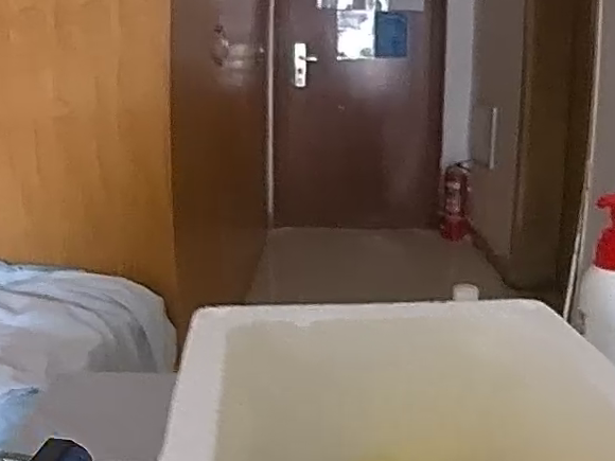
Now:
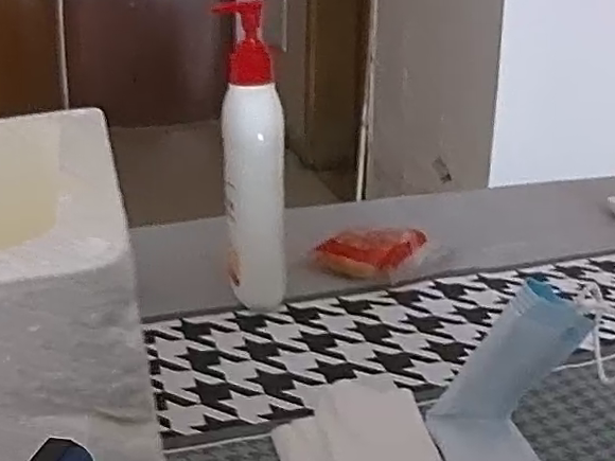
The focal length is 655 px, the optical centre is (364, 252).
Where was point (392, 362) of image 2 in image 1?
out of view
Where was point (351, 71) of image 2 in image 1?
[559, 194]
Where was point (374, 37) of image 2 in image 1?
[591, 165]
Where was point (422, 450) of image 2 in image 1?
out of view
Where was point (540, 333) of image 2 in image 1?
out of view
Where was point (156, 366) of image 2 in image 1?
out of view
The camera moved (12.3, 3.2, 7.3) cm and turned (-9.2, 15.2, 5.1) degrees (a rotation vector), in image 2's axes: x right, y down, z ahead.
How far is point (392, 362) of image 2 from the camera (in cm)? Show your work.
Match in image 1: out of view, so can't triangulate
Depth: about 38.2 cm
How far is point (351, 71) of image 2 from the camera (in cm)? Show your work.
Match in image 1: (559, 194)
Lens distortion: too large to triangulate
Depth: about 284.5 cm
